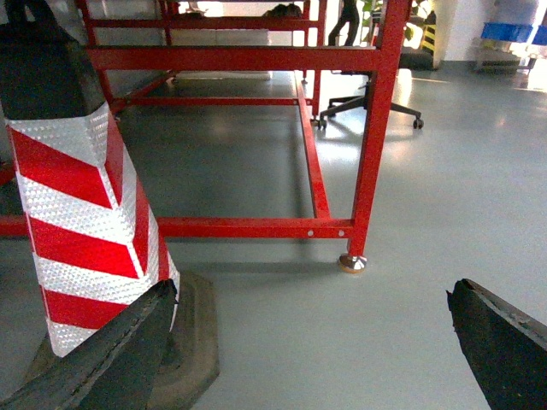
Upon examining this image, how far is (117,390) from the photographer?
7.1 centimetres

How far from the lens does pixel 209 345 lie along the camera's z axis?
71.3 centimetres

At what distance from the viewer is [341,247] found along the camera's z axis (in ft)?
3.420

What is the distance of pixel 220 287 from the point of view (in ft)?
2.931

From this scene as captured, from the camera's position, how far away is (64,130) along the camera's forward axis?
460 mm

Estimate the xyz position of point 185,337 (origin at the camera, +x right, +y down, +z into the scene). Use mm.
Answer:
(-199, 266, 720)

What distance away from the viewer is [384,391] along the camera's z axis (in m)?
0.660

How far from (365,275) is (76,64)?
31.12 inches

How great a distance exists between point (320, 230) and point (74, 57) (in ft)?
2.060

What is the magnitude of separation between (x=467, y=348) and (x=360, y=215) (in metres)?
0.781

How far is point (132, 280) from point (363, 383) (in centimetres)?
48.1

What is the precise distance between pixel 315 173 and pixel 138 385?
3.586 feet

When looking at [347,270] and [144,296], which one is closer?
[144,296]

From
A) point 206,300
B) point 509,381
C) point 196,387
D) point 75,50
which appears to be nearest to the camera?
point 509,381

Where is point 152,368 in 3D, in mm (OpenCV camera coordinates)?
(-32, 40, 86)

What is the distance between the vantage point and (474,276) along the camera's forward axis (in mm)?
932

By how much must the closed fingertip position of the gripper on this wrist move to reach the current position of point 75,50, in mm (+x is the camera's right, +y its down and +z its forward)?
(-282, -240, 355)

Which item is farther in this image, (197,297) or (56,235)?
(197,297)

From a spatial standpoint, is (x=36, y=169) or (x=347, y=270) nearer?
(x=36, y=169)

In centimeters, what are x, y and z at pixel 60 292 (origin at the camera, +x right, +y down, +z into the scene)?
(-35.7, 13.1, 55.3)

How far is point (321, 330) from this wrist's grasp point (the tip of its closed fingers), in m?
0.729

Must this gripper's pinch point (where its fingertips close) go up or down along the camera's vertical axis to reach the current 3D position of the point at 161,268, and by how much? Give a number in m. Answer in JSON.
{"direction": "down", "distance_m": 0.087}

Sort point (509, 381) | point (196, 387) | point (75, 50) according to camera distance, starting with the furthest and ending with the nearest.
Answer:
point (196, 387), point (75, 50), point (509, 381)

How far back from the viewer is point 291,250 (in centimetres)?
103.0

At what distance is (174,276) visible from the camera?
2.421ft

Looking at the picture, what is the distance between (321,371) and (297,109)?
1986 mm

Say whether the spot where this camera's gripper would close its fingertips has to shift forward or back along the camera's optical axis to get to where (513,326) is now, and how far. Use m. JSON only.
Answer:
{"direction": "back", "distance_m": 0.023}
